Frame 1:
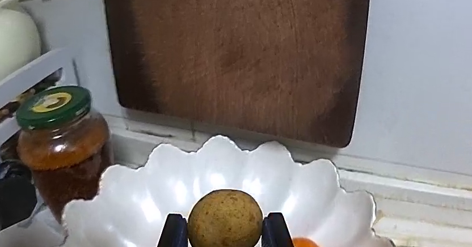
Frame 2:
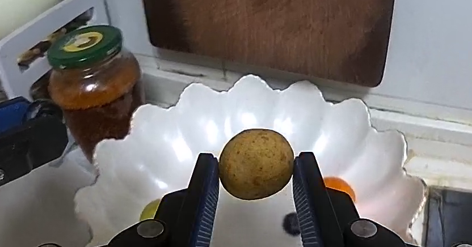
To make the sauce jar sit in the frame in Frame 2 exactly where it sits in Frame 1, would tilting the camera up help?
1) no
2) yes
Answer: 2) yes
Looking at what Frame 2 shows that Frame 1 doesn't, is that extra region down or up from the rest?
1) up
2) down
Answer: 2) down
